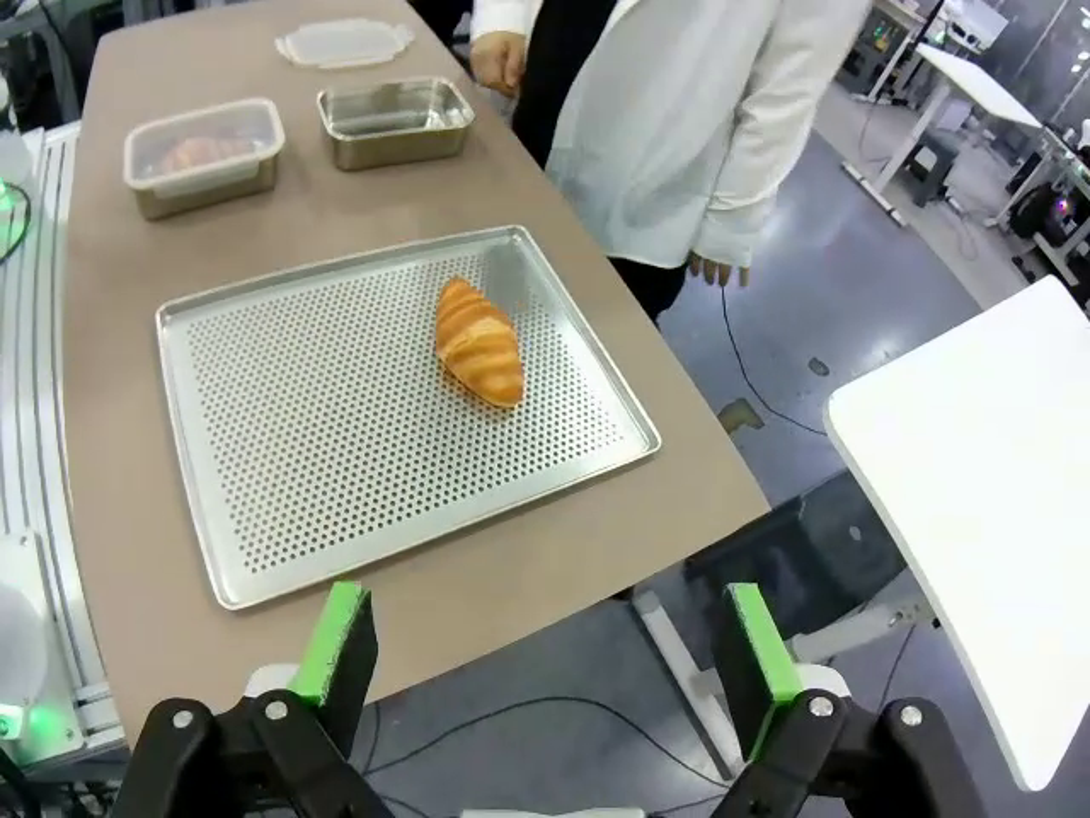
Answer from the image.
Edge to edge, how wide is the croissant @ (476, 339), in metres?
0.073
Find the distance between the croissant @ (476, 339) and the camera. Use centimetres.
53.5
